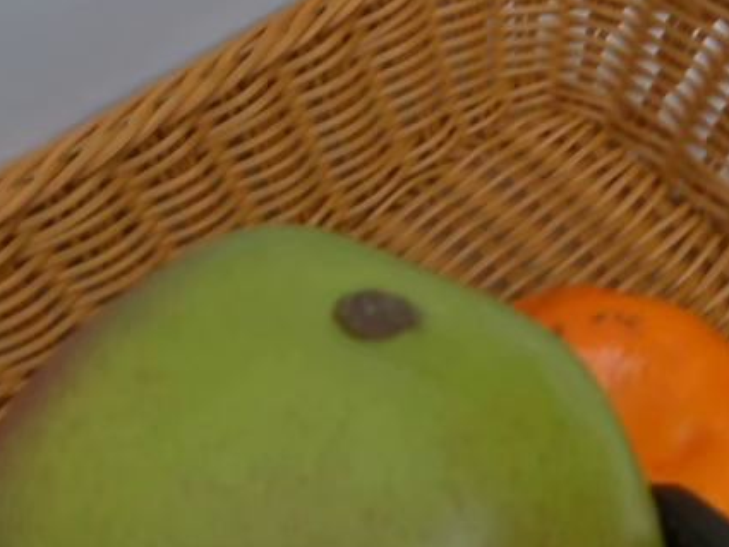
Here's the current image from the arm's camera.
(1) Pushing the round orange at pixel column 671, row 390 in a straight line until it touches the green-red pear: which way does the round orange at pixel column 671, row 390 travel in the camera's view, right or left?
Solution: Left.
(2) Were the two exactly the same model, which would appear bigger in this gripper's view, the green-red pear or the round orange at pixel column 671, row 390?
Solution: The green-red pear.
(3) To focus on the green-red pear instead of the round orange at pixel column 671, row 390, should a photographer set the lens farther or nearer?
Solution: Nearer.
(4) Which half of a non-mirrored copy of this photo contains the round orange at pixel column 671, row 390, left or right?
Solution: Right.
